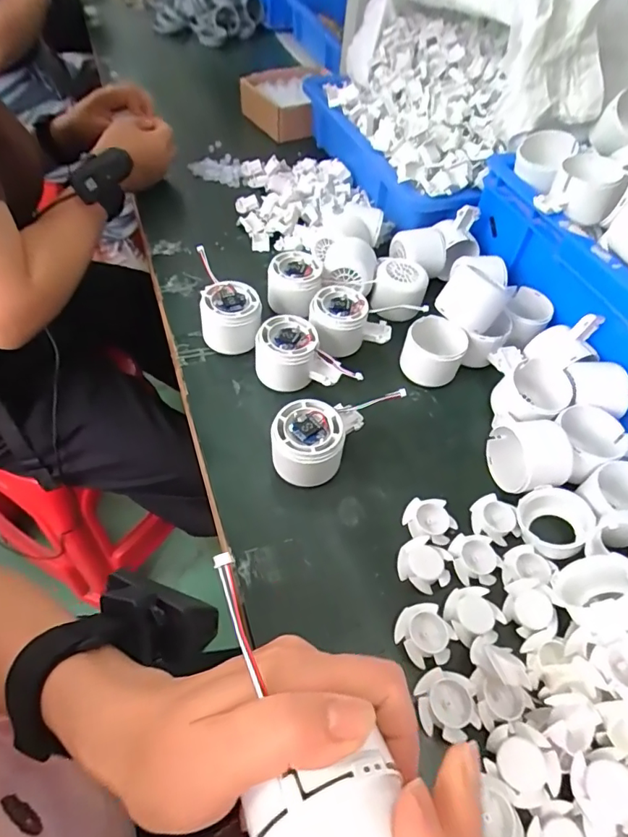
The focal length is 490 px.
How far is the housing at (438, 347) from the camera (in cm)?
49.2
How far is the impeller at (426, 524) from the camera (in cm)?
39.8
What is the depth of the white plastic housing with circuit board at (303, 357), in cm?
46.9
